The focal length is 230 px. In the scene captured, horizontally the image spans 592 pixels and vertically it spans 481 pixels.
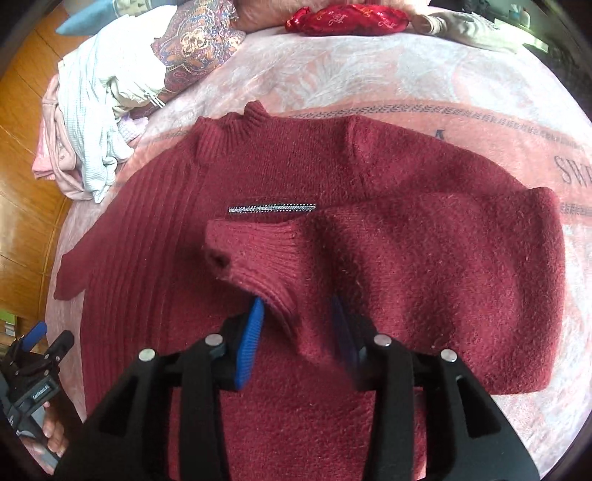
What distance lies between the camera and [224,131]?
256mm

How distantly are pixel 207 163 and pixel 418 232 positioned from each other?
0.23 meters

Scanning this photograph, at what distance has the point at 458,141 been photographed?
0.16 meters

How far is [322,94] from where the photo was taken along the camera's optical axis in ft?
0.80

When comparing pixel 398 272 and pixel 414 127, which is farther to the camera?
pixel 414 127

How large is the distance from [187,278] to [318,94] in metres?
0.26

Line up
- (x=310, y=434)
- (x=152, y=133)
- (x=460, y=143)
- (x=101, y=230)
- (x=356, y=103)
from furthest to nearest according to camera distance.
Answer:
(x=152, y=133) > (x=101, y=230) > (x=356, y=103) > (x=460, y=143) > (x=310, y=434)

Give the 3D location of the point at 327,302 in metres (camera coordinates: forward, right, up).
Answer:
(0.137, 0.019, -0.036)

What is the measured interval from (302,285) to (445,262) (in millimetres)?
93

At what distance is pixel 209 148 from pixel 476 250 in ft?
0.93

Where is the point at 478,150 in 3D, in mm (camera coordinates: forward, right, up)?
(153, 175, 89)

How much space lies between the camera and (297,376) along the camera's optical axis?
5.39 inches

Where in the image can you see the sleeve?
(259, 255)

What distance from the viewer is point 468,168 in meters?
0.14

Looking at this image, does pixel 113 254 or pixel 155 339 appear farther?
pixel 113 254

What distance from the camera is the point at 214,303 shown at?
0.588ft

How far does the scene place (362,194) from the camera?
0.16 meters

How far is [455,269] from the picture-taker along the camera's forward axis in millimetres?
116
